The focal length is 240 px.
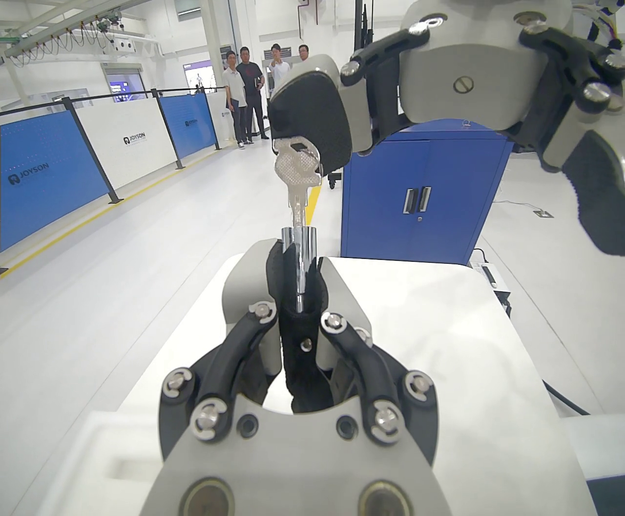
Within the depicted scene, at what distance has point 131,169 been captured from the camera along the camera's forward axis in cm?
312.3

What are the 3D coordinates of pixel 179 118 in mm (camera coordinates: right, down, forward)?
(-2032, -2444, 3869)

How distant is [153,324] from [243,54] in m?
4.924

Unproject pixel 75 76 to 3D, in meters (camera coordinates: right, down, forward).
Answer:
(-3.738, -3.113, 3.486)

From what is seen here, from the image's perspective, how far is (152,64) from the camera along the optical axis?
4.625 meters

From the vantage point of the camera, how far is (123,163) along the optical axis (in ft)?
9.839

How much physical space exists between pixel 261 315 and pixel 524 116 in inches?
5.59

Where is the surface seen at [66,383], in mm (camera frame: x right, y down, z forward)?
(-1108, 577, 1021)

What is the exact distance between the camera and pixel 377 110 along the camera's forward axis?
0.124 metres

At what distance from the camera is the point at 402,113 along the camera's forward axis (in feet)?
0.425

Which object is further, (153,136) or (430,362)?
(153,136)

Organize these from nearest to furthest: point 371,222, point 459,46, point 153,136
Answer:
point 459,46 < point 371,222 < point 153,136

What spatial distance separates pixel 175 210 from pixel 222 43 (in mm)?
3950

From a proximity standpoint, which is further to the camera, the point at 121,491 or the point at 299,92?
the point at 121,491

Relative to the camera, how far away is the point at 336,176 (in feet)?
8.347

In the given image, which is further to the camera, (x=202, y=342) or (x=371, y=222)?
(x=371, y=222)

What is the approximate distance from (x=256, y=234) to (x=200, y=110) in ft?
12.733

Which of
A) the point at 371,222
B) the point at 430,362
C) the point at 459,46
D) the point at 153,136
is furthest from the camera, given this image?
the point at 153,136

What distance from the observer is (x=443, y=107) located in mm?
113

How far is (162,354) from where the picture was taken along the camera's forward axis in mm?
396

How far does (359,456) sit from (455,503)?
30.3 centimetres

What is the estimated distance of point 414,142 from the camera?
2.836ft

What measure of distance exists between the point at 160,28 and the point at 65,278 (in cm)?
577.2
